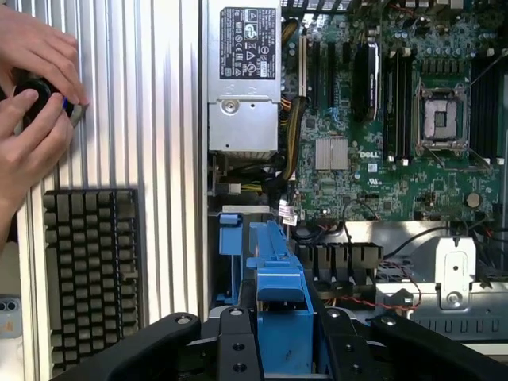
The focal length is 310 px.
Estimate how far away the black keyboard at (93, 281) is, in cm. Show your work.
Actual size ≈ 11.8 cm
Edges: (49, 283), (138, 279)
Apparent size = sqrt((138 - 49)^2 + (283 - 279)^2) = 89 px
Depth = focal length * actual size / apparent size = 310 * 11.8 / 89 = 41.1 cm
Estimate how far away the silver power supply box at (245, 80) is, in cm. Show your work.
Actual size ≈ 6.5 cm
Edges: (208, 80), (280, 80)
Apparent size = 280 - 208 = 72 px
Depth = focal length * actual size / apparent size = 310 * 6.5 / 72 = 28.0 cm
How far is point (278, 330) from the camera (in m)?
0.111
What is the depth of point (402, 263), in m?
0.431
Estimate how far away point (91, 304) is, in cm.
42.4
